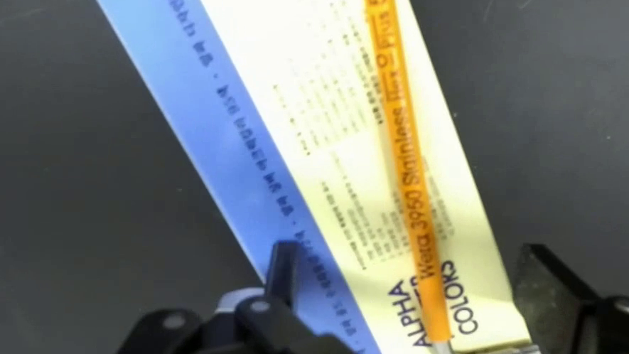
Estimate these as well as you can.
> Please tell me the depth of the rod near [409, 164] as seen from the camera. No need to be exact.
about 15 cm
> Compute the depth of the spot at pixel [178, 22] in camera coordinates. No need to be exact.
about 14 cm
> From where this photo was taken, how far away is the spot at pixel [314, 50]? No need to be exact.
about 14 cm
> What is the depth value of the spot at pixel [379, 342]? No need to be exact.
about 18 cm
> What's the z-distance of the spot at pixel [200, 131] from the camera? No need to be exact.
about 15 cm
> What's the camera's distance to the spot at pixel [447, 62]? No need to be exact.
about 19 cm
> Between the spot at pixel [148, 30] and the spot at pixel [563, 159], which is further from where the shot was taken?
the spot at pixel [563, 159]
